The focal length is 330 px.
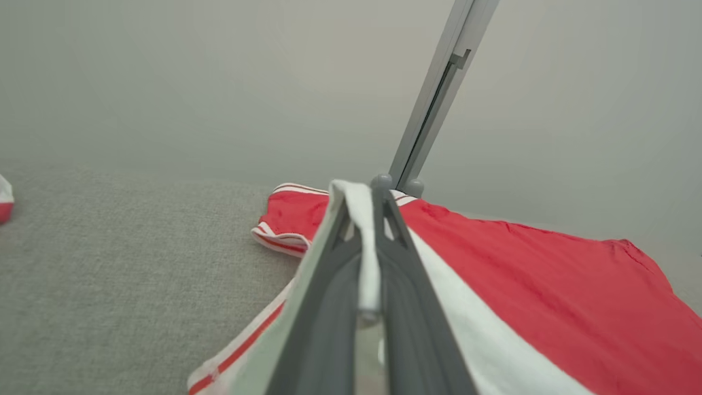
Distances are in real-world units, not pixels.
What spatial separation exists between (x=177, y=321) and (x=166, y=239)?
0.07 m

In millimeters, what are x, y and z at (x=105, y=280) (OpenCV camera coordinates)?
(-138, 47, 198)

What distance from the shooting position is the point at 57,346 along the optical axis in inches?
6.41

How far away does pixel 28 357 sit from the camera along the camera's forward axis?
0.512ft

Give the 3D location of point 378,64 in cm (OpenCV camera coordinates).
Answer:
(4.5, -21.4, 52.6)

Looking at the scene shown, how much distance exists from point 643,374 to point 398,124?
0.47 meters

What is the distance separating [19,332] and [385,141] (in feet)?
1.73

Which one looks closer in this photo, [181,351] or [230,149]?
[181,351]

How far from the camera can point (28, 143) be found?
537 millimetres

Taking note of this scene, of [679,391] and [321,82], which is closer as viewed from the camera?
[679,391]

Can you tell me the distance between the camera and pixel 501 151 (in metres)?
0.65

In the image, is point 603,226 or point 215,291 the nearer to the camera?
point 215,291

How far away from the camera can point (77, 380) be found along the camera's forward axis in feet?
0.50

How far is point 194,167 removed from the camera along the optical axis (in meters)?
0.60

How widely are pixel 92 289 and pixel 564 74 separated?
70.3 cm

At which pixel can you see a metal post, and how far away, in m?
(446, 69), 0.545 m

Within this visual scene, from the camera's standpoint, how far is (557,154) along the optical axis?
26.34 inches

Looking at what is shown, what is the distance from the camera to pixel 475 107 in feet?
1.93
